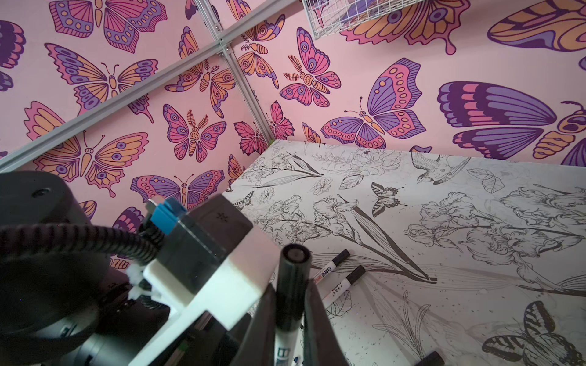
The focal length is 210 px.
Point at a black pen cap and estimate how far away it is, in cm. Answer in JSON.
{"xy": [296, 254], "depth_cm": 8.2}
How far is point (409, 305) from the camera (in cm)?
29.7
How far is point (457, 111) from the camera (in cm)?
40.5
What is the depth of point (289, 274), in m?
0.081
